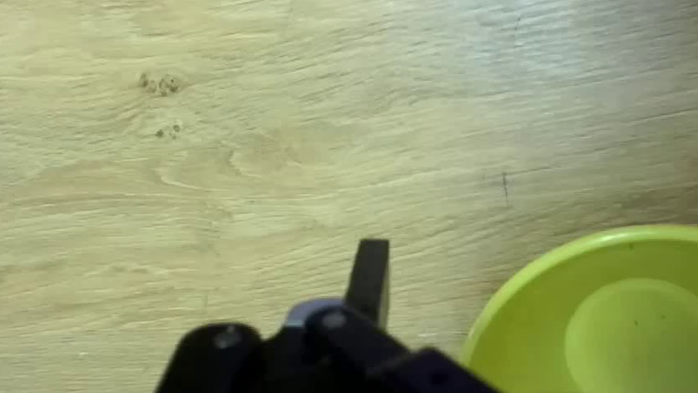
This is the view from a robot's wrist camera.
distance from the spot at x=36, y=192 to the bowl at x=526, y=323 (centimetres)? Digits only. 32.9
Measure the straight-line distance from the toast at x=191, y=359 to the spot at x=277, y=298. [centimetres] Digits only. not visible
